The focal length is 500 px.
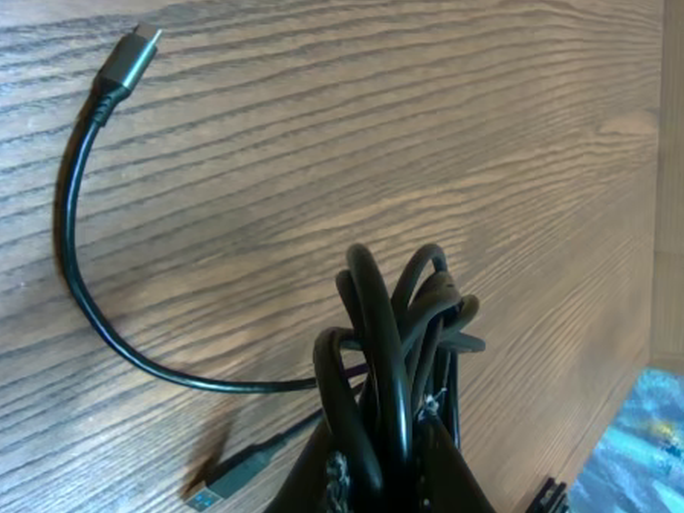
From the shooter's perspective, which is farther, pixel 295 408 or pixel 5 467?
pixel 295 408

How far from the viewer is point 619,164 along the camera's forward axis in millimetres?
585

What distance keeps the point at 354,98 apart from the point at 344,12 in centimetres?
4.3

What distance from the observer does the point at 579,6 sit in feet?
1.500

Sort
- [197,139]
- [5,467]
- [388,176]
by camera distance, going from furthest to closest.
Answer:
1. [388,176]
2. [197,139]
3. [5,467]

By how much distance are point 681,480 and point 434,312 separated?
41.29 inches

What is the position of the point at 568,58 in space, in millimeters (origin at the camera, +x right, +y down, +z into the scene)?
(214, -187, 450)

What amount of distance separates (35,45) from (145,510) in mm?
181

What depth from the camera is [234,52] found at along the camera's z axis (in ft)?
0.717

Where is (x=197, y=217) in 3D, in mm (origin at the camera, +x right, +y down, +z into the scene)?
(-60, -16, 216)

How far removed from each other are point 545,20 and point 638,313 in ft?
1.685

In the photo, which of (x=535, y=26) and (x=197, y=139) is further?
(x=535, y=26)

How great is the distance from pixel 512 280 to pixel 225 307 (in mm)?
276

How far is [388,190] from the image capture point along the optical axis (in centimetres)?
29.6

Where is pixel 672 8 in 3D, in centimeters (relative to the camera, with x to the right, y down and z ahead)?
(46.0, -34.7, 64.7)

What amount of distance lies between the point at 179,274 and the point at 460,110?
224 millimetres

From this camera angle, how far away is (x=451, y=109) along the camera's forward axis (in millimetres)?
330

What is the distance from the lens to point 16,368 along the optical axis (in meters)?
0.177

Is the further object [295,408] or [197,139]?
[295,408]

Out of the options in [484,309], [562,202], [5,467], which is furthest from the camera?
[562,202]

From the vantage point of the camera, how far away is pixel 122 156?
193 millimetres

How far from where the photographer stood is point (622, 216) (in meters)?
0.611

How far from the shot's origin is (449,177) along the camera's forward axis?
337mm
